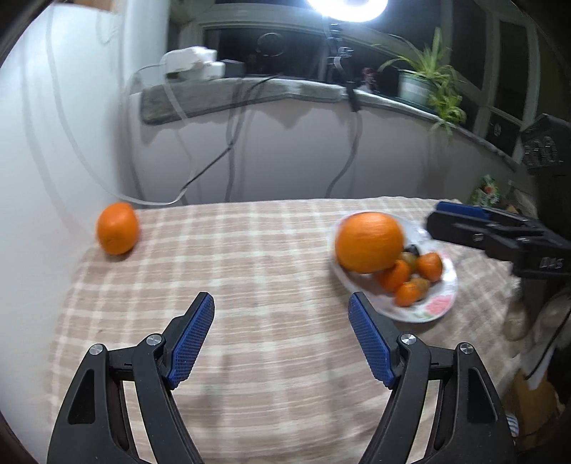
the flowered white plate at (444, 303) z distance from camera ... 19.0 cm.
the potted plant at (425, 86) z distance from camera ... 41.5 cm.
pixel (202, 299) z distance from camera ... 10.5 cm.
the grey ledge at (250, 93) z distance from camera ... 36.5 cm.
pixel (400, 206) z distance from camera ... 39.6 cm.
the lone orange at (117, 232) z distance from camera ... 22.0 cm.
